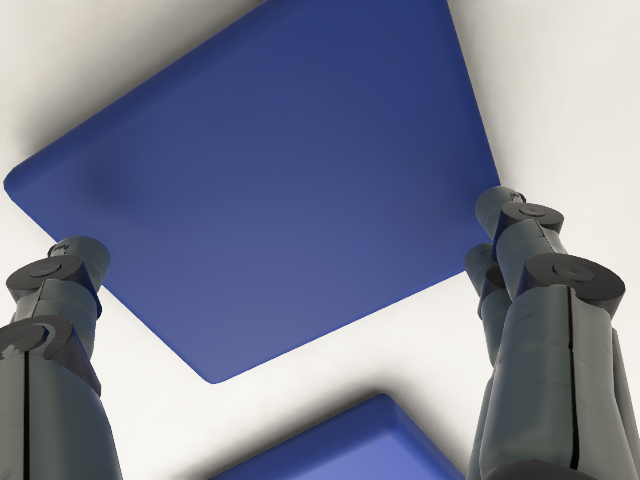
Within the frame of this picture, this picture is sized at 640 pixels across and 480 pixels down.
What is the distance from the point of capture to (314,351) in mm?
215

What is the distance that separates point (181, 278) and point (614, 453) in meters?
0.150

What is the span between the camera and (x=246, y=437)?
0.818 feet

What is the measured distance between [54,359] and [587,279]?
0.108 m

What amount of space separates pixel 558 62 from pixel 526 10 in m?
0.027

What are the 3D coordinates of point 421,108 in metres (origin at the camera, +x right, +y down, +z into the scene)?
(0.038, -0.049, 0.128)

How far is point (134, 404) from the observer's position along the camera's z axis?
0.225m

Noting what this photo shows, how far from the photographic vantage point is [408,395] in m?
0.240

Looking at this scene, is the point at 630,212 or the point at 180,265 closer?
the point at 180,265

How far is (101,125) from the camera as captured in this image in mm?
124

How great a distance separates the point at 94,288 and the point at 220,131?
0.067m

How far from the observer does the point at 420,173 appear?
5.51 inches

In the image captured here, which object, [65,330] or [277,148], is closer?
[65,330]

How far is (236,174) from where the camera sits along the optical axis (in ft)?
0.442

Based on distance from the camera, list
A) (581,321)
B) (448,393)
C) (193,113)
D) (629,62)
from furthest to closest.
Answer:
(448,393), (629,62), (193,113), (581,321)

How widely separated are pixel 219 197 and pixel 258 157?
0.023 m

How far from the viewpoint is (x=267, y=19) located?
0.113 m

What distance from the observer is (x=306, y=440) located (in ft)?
0.772

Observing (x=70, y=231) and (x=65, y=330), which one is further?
(x=70, y=231)

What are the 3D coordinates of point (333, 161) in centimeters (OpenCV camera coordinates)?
(0.5, -3.1, 13.5)

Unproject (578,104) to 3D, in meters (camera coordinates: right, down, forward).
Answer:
(0.116, -0.061, 0.155)

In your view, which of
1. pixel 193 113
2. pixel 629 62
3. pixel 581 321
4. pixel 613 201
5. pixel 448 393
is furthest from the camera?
pixel 448 393

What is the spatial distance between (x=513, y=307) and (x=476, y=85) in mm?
115
